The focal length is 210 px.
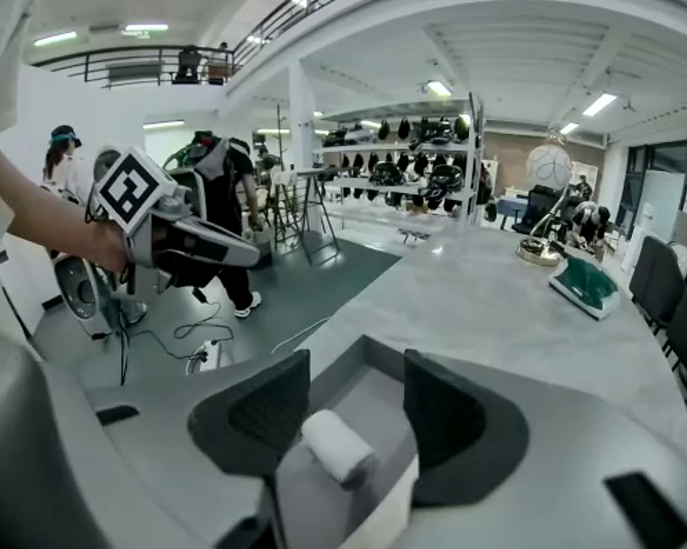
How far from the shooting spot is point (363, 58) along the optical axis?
6.740 ft

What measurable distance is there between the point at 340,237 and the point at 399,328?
2722 mm

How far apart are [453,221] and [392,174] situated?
2.811ft

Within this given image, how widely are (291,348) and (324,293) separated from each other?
581 millimetres

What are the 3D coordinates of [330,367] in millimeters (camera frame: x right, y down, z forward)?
(-15, 105, 230)

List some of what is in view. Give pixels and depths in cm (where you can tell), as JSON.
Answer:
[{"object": "box floor", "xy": [367, 424], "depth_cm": 21.1}, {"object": "roll", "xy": [335, 448]}]

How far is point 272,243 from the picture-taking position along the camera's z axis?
103.88 inches

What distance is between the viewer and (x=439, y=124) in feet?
4.965

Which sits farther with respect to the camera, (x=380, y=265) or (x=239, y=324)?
(x=380, y=265)

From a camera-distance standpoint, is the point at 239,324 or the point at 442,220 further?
the point at 442,220

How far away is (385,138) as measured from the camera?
2192 millimetres

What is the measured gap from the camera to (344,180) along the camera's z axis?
248.7cm

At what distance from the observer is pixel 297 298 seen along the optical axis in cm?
166.5

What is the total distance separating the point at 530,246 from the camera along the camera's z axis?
525mm

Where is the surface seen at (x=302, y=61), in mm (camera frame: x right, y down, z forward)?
(-555, -2565, 1786)

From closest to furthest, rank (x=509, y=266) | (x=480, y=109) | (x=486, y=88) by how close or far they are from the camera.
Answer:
(x=509, y=266), (x=480, y=109), (x=486, y=88)

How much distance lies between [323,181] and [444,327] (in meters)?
2.377

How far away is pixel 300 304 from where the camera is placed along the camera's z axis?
1610 mm
